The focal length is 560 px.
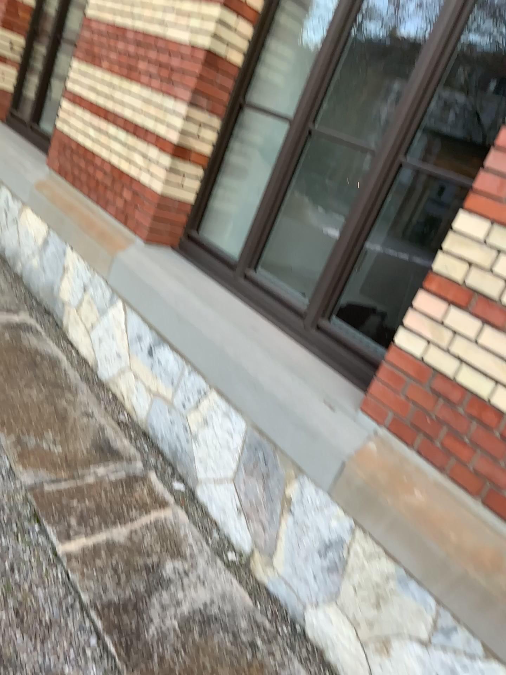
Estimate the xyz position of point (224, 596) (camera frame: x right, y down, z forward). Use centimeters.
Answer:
(-11, 101, 214)

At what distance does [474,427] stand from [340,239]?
3.46 ft

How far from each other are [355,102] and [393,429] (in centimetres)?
345

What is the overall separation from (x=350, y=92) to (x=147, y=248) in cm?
245

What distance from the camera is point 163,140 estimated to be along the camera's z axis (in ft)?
10.4

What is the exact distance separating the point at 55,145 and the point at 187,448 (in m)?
2.72

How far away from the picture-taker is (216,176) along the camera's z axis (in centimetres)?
336

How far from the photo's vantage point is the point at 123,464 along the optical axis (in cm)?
266

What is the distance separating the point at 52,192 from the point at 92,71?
0.88 metres

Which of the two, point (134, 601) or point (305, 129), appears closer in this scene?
point (134, 601)

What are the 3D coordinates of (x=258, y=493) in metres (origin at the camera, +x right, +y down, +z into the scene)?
(0.02, 0.68, 2.33)

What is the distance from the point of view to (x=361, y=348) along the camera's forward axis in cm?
249

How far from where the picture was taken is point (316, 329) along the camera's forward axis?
2.61 m

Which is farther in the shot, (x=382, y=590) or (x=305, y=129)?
(x=305, y=129)

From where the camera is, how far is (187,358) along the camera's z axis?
270 centimetres

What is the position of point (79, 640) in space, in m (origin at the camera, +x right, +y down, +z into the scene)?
(-0.55, 0.98, 1.77)

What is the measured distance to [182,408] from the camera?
2.72 m

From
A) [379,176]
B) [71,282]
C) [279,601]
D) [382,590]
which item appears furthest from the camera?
[71,282]

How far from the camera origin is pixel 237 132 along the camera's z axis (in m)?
3.32

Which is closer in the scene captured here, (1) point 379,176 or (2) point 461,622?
(2) point 461,622

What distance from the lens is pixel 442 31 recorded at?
2186 millimetres

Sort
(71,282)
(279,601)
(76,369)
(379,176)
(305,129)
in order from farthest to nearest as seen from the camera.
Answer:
(71,282) → (76,369) → (305,129) → (379,176) → (279,601)

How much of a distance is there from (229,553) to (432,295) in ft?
4.43
